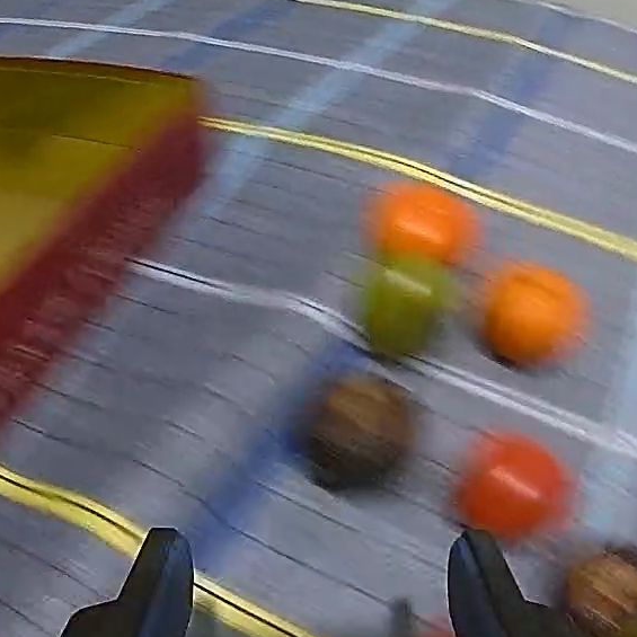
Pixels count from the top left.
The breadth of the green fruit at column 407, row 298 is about 0.03 m.
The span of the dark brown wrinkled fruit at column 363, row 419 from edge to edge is 0.03 m.
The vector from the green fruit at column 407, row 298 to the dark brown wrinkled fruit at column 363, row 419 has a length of 0.05 m.
